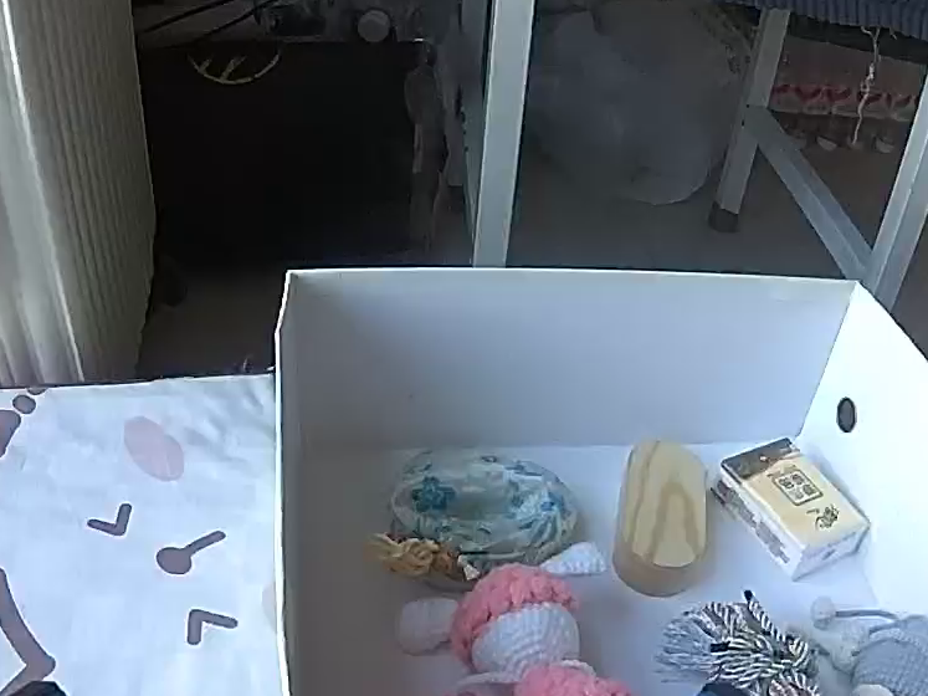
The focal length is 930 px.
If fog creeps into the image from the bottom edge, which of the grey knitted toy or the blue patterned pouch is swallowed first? the grey knitted toy
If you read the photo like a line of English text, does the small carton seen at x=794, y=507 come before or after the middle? after
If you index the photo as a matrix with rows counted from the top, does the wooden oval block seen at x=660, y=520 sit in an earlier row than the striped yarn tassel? yes
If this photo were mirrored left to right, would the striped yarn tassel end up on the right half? no
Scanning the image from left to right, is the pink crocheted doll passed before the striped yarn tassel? yes
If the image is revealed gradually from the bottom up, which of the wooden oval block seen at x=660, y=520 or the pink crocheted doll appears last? the wooden oval block
